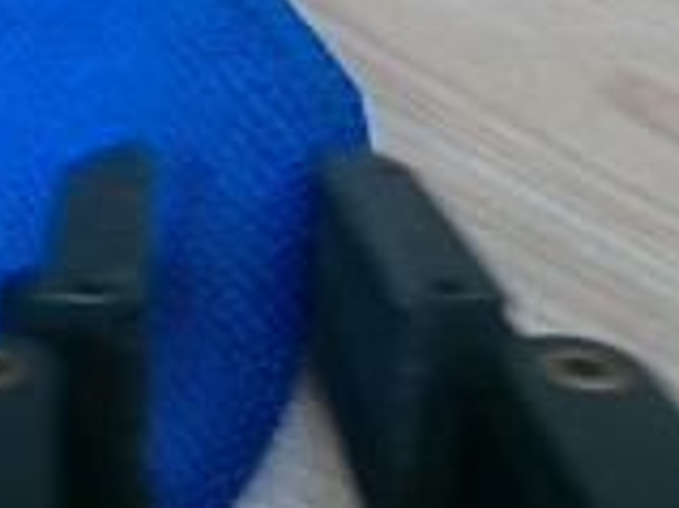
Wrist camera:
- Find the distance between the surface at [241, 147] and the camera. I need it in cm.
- 9.6 cm.
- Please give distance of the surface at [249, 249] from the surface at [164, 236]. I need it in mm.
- 9 mm.
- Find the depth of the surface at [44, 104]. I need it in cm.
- 10.2 cm.
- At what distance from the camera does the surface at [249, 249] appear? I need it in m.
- 0.094 m.
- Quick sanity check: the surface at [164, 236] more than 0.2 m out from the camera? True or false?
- False.
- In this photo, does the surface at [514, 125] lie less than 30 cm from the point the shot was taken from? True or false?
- True.
